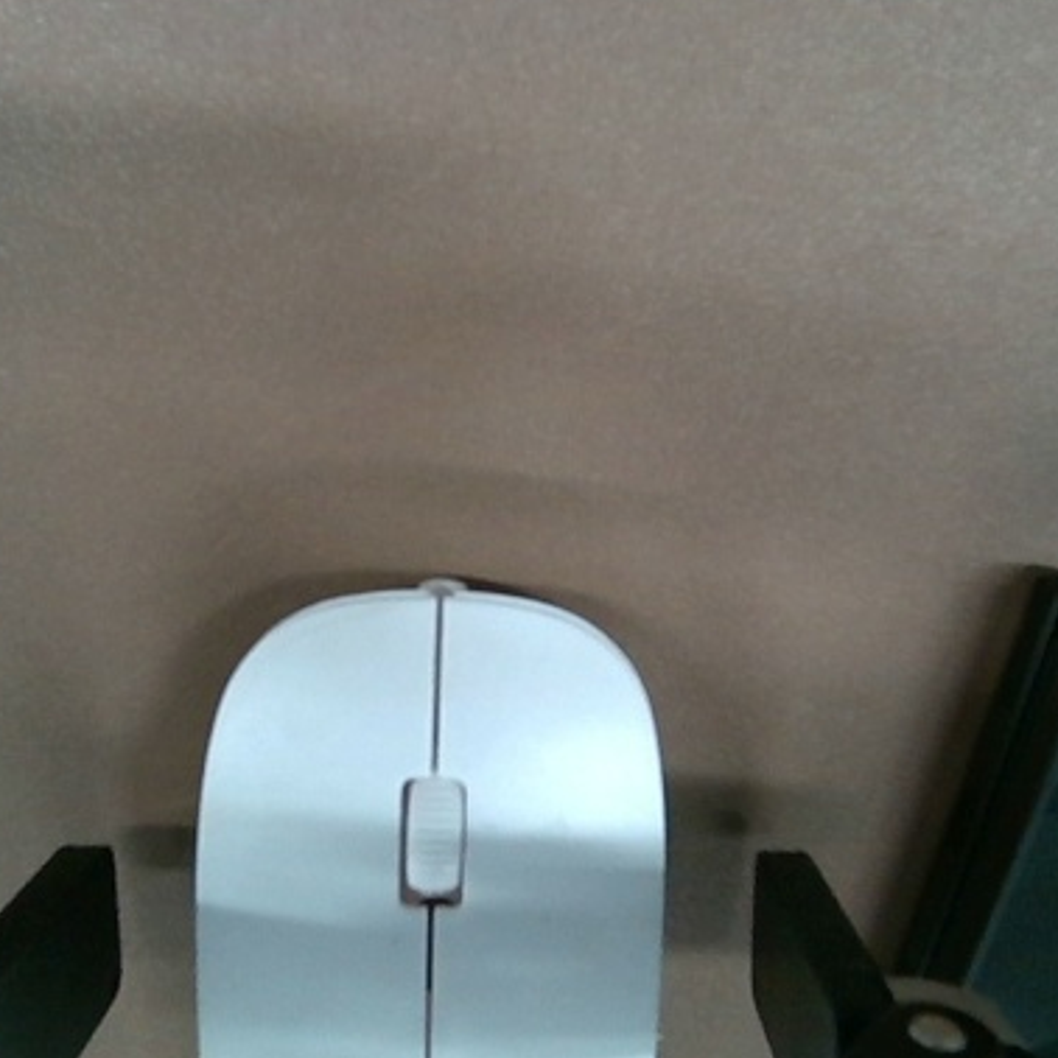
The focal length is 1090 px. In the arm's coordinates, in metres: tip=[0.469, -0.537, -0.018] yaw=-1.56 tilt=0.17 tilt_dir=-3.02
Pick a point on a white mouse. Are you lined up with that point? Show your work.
White mouse: at (429, 874)
Spot straight below the gripper: (436, 917)
Offset right in the image ≈ 0.002 m
Offset up in the image ≈ 0.030 m
Image right, in the arm's axes = (cos(yaw), sin(yaw)) = (cos(-1.56), sin(-1.56)) = (0.011, -1.000)
Image up, in the arm's axes = (-sin(yaw), cos(yaw)) = (1.000, 0.011)
Move = offset right × image right + offset up × image up = 0.002 × (0.011, -1.000) + 0.030 × (1.000, 0.011) = (0.030, -0.002) m
New position = tip + move = (0.469, -0.537) + (0.030, -0.002) = (0.499, -0.539) m
Length of the move = √(0.030² + (-0.002)²) = 0.030 m
Lined up (within 0.02 m)? 0.030 ≥ 0.02, so no
